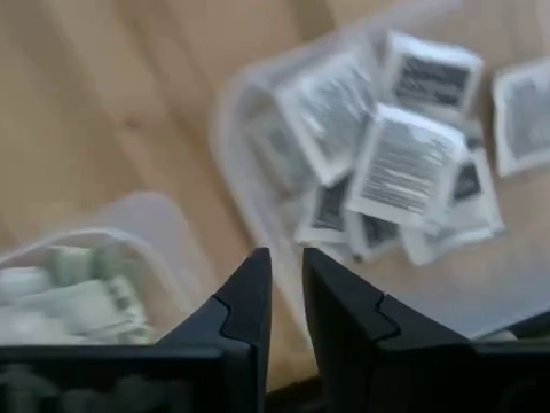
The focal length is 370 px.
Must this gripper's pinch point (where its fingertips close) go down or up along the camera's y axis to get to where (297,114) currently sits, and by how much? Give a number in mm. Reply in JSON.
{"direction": "up", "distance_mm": 63}

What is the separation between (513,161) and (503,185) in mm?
16

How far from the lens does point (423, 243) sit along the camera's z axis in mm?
210

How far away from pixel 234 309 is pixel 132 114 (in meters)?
0.165

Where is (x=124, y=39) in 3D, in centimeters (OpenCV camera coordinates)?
(-7.8, -8.6, 18.9)

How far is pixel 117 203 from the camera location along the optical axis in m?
0.216

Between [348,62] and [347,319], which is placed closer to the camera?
[347,319]

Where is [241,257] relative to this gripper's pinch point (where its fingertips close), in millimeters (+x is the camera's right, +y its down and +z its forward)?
(-27, 14, 124)

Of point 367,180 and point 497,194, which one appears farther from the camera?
point 497,194

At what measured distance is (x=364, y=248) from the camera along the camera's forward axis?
0.219 metres

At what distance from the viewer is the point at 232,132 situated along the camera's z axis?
20.8cm

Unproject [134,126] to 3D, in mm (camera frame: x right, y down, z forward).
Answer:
(-78, -44, 203)

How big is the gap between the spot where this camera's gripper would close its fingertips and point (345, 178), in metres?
0.097

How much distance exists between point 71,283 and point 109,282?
0.022 metres

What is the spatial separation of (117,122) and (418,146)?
0.524 feet

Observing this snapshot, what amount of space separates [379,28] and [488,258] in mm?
157

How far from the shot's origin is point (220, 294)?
0.247 feet

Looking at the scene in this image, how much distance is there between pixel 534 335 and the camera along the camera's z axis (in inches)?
10.10

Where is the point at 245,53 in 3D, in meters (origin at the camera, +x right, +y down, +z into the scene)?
(-0.016, -0.080, 0.195)

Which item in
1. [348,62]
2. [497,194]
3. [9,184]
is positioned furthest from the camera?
[497,194]

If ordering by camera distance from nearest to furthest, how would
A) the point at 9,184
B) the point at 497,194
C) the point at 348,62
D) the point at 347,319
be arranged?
the point at 347,319
the point at 348,62
the point at 9,184
the point at 497,194

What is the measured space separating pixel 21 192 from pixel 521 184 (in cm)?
29.6

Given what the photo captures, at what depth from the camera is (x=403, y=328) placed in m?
0.064

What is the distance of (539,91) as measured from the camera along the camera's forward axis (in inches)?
8.29

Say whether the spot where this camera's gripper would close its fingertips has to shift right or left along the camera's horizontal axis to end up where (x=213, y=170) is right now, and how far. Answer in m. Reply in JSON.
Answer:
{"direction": "left", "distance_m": 0.041}

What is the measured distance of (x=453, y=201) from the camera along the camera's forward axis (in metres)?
0.203

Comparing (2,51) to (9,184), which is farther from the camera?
(9,184)
